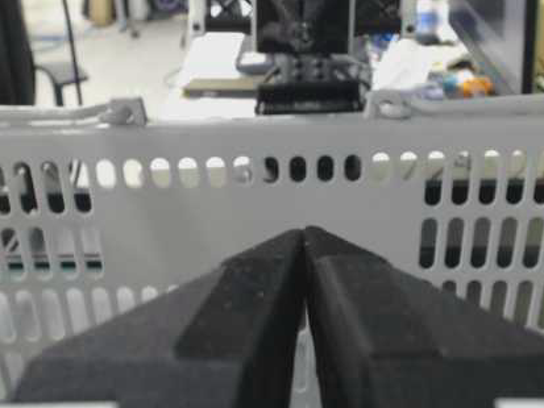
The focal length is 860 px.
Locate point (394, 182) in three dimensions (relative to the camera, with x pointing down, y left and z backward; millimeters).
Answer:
(-12, -66, -462)

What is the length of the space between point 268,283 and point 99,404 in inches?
1.79

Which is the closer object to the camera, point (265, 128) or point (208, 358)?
point (208, 358)

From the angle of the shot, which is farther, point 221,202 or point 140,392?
point 221,202

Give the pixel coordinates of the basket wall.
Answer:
(466, 250)

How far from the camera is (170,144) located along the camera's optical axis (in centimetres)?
44.7

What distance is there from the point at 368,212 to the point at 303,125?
6.2 cm

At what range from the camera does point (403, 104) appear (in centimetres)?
45.0

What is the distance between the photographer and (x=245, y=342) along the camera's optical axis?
99 millimetres

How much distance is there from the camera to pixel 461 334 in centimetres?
9.3

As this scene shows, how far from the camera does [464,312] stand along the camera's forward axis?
4.03 inches

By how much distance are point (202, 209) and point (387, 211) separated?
0.10 m

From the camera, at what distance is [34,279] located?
19.51 inches

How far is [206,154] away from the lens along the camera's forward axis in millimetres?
450

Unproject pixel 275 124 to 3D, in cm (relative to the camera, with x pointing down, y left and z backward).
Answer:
(-4.1, -0.2, -44.6)

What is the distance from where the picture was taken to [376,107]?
453mm

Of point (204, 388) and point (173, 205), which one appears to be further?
point (173, 205)
